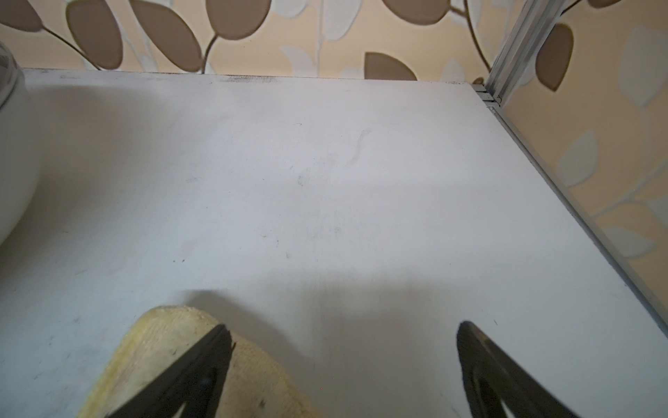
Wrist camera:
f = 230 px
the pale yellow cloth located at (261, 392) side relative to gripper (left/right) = left
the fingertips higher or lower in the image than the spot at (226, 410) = higher
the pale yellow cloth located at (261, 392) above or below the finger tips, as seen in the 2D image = below
